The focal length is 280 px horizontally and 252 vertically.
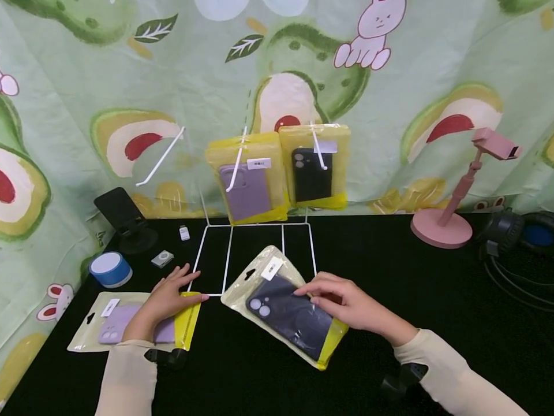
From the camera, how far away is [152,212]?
0.71 meters

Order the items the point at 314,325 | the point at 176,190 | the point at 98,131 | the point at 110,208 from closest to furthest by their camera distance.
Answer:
the point at 314,325, the point at 98,131, the point at 110,208, the point at 176,190

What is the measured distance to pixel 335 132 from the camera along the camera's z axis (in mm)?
466

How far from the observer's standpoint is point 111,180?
63.8 cm

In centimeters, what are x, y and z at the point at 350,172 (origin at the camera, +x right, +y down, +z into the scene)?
(15.5, -8.4, 59.9)

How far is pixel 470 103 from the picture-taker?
1.646ft

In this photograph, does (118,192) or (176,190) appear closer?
(118,192)

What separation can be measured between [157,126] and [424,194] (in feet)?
1.95

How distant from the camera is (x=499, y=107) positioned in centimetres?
49.7

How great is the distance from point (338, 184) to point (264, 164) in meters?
0.16

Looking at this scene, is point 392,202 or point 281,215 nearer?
point 281,215

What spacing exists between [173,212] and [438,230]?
0.62 metres

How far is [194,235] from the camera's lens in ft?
2.26

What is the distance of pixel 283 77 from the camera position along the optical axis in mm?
453

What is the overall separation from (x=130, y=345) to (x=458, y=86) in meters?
0.69

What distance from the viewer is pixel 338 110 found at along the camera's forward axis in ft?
1.71

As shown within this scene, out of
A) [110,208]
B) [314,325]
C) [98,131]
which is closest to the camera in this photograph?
[314,325]

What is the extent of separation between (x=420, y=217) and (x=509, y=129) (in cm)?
25.3

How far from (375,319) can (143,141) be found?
52.6 centimetres

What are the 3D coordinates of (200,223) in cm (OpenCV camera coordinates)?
(-18.7, 4.3, 70.0)

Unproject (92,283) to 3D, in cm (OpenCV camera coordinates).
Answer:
(-38.6, 17.6, 59.8)

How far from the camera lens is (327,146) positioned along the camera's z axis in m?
0.49

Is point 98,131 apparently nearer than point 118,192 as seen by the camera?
Yes
